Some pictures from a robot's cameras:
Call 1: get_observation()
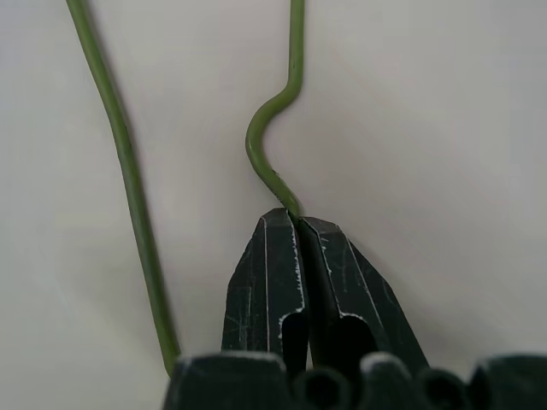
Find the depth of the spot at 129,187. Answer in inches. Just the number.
4.1
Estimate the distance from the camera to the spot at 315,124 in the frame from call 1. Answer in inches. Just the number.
4.4
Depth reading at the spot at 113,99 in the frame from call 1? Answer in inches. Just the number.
4.2
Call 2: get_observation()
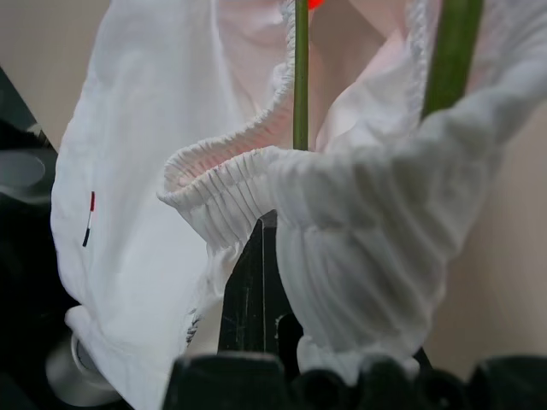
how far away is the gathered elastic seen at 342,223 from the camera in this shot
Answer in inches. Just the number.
3.5
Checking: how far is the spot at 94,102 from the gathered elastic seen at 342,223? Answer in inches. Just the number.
8.7
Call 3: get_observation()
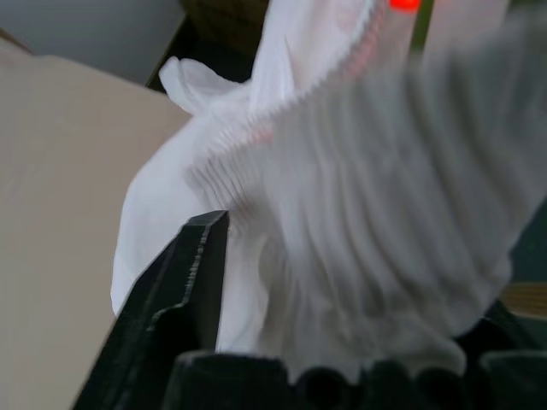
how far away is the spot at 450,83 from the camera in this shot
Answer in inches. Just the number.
3.7
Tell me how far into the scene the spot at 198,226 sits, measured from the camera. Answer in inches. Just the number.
3.1
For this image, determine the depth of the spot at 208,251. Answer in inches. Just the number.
3.0
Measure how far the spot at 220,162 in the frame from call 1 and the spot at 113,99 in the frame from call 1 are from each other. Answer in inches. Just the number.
1.6
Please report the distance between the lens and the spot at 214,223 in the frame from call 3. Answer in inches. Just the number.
3.1
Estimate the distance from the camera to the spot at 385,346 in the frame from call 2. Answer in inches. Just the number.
3.4
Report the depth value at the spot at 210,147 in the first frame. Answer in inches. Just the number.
4.2
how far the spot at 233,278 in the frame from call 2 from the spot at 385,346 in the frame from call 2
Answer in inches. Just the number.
1.7
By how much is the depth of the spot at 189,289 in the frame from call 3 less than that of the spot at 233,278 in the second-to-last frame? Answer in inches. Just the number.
1.0
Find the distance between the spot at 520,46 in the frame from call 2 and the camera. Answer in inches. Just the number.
4.0
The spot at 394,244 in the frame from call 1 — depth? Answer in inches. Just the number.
4.4
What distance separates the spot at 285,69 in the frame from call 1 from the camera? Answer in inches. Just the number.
4.5
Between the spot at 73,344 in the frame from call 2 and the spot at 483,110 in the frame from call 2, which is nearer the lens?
spot at 483,110 in the frame from call 2
